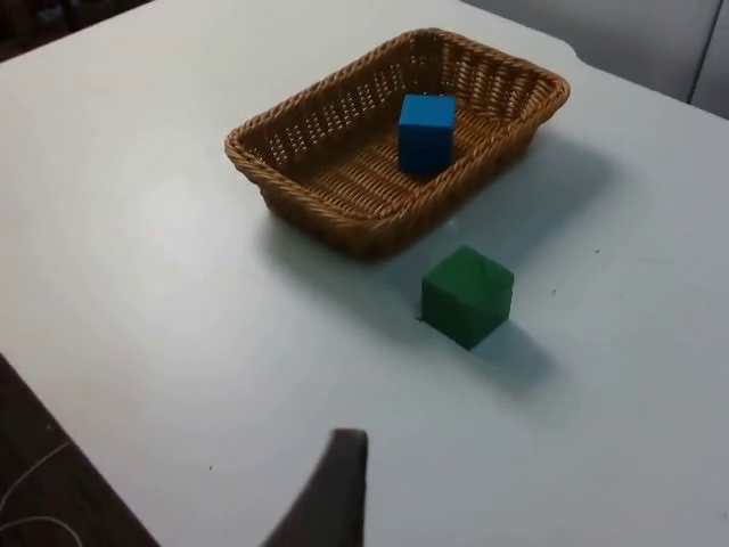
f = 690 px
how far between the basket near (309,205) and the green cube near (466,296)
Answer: roughly 0.15 m
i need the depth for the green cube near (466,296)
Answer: 0.50 m from the camera.
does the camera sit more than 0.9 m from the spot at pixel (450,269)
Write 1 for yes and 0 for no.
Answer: 0
